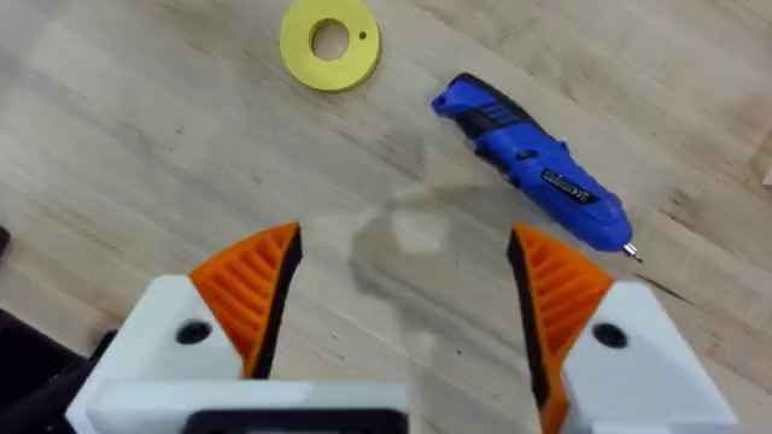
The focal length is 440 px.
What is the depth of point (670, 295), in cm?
40.8
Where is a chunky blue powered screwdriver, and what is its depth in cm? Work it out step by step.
Location: (515, 145)
Opposite edges: (447, 87), (630, 241)
Span in the image = √((630 - 447)² + (241 - 87)²) = 239 px
Real span ≈ 19.5 cm
Distance from the camera = focal length · real span / span in the image = 440 · 19.5 / 239 = 35.9 cm
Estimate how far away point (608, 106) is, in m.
0.401
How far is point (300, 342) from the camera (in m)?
0.423
